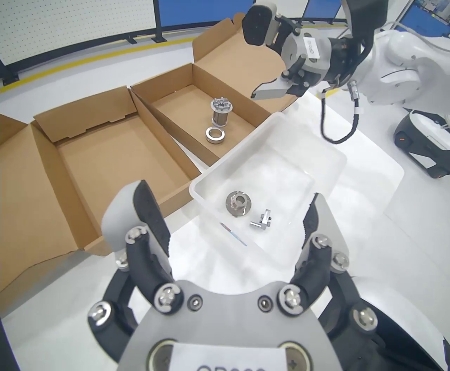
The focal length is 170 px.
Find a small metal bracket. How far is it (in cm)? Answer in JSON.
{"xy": [261, 222], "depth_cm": 35.1}
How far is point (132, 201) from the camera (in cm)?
9.0
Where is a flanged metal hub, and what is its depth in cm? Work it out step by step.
Position in the image: (239, 204)
Endpoints: (227, 209), (249, 198)
Size in pixels = sqrt((249 - 227)^2 + (209 - 198)^2) = 25 px
Real size ≈ 5.2 cm
Distance = focal length * real size / size in pixels = 170 * 5.2 / 25 = 35.4 cm
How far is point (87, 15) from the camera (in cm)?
109.7
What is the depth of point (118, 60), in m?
1.227
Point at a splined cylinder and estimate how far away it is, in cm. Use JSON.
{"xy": [220, 112], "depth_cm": 42.8}
